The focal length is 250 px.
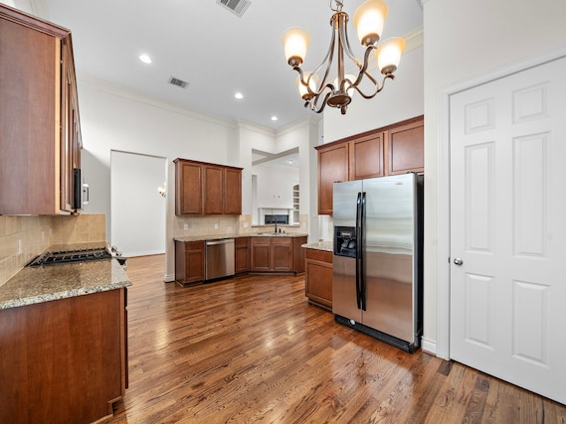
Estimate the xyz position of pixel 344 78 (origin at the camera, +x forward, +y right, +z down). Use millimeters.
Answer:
(1809, 459, -986)

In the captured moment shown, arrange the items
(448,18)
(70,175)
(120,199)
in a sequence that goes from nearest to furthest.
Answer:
(70,175)
(448,18)
(120,199)

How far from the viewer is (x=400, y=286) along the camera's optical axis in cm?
240

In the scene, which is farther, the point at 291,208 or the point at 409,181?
the point at 291,208

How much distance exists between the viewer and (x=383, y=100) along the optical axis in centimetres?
348

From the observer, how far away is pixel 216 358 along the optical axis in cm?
224

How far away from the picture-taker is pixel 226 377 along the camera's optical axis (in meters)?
1.99

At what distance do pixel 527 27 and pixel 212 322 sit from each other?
13.1 feet

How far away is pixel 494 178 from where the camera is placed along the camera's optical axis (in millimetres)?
1910

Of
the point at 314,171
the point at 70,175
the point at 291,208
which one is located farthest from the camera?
the point at 291,208

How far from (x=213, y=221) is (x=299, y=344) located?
3.58 m

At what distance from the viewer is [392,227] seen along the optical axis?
245 cm

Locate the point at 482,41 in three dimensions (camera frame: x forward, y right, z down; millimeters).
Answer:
(1991, 1650, -1409)

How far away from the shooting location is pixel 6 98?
1.32 metres

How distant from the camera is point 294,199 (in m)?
9.86

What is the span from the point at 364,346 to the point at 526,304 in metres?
1.36

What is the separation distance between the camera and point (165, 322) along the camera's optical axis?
301cm

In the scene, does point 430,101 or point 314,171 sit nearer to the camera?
point 430,101

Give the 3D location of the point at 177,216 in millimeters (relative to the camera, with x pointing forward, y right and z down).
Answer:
(4965, -2104, 101)

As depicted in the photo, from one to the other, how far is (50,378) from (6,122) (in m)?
1.43

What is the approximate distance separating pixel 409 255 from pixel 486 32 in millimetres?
1973

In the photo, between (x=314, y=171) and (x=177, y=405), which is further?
(x=314, y=171)

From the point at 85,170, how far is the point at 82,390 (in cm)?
368
